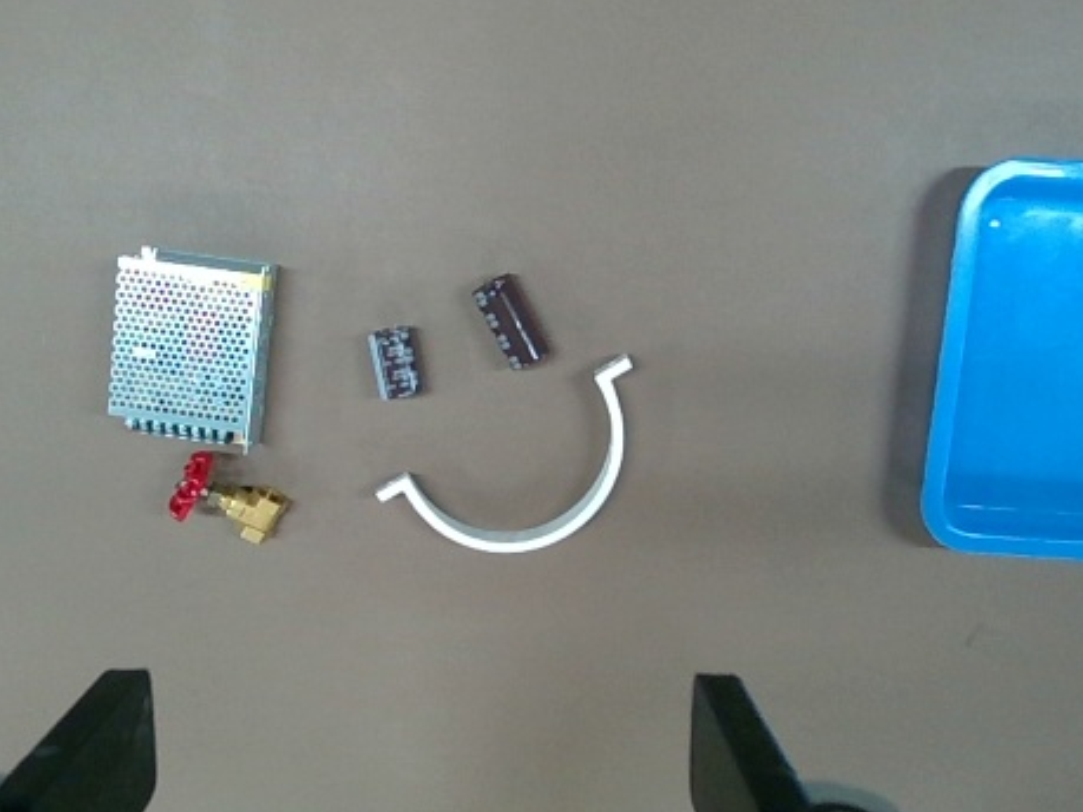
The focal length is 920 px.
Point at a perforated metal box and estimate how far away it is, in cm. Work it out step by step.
Location: (192, 310)
Edges: (181, 436), (199, 256)
Apparent size = √((199 - 181)² + (436 - 256)²) = 181 px
True size ≈ 12.4 cm
Distance from the camera = focal length × true size / apparent size = 920 × 12.4 / 181 = 63.0 cm
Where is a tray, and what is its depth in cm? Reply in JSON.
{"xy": [1077, 437], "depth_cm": 63.2}
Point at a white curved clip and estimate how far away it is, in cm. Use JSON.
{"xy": [532, 539], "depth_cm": 63.9}
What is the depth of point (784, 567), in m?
0.66
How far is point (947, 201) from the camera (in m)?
0.61
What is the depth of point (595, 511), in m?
0.66
